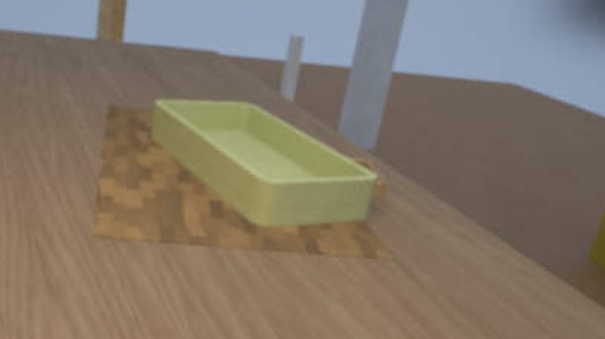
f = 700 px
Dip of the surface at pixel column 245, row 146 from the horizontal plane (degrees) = 0
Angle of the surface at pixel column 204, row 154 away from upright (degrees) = 0
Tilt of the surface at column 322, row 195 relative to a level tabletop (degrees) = 90
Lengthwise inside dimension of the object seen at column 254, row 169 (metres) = 0.23
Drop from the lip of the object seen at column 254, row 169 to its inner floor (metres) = 0.03
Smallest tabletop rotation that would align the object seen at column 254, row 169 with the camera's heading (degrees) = 37
